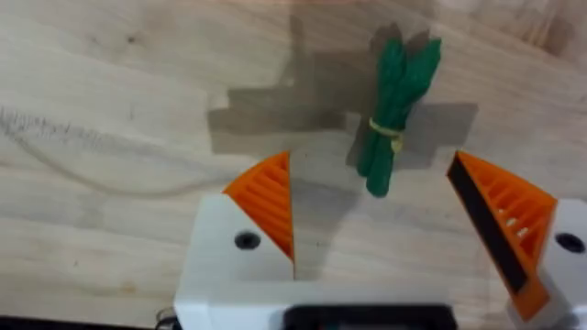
For this image, determine the depth of the surface at (x=53, y=14). [centimetres] Format: JSON
Answer:
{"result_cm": 18.4}
Would the vegetable located at (x=394, y=115) be farther from the viewpoint than the surface at (x=348, y=256)? Format: JSON
Answer:
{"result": false}
Range to the surface at (x=55, y=176) in centimetres? Format: JSON
Answer:
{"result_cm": 23.0}
Give the depth of the surface at (x=467, y=313) relative to the camera. [centimetres] Format: JSON
Answer:
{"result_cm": 35.3}
depth from camera for the surface at (x=76, y=239)
[centimetres] Format: JSON
Answer:
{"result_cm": 25.8}
Camera distance of the surface at (x=301, y=160) in centimetres? Format: JSON
Answer:
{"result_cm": 24.3}
